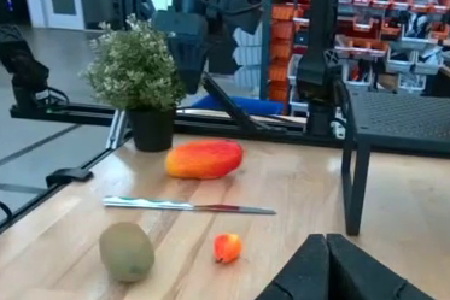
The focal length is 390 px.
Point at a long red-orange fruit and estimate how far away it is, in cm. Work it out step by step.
Pixel: (204, 158)
Edges: (165, 159), (241, 159)
Span in the image = 241 - 165 = 76 px
True span ≈ 11.5 cm
Depth = focal length * true span / span in the image = 390 * 11.5 / 76 = 59.0 cm
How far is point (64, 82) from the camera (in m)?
3.39
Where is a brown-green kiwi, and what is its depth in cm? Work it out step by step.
Pixel: (127, 251)
Edges: (121, 223), (132, 281)
Span in the image = sqrt((132 - 121)^2 + (281 - 223)^2) = 59 px
True span ≈ 6.0 cm
Depth = focal length * true span / span in the image = 390 * 6.0 / 59 = 39.7 cm
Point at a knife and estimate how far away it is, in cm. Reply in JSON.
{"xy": [112, 200], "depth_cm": 51.7}
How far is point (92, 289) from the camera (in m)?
0.38
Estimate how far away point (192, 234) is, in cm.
47.2
